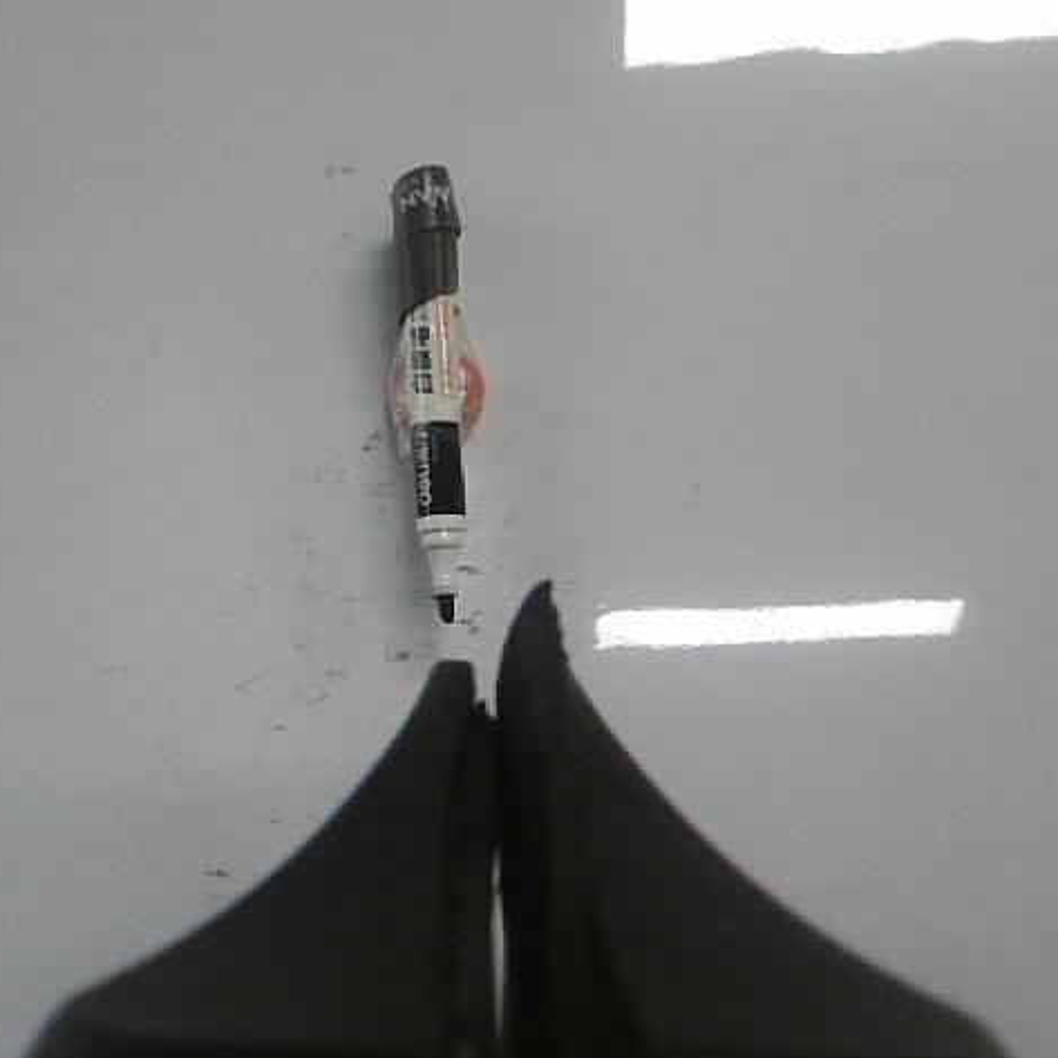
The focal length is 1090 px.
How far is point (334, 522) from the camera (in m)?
0.342
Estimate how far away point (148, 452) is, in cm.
34.6
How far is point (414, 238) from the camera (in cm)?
33.0
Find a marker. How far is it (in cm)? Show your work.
Pixel: (437, 381)
Opposite edges: (436, 166), (436, 605)
Apparent size = 605 - 166 = 439 px
Physical size ≈ 13.2 cm
Distance from the camera = focal length × physical size / apparent size = 1090 × 13.2 / 439 = 32.8 cm
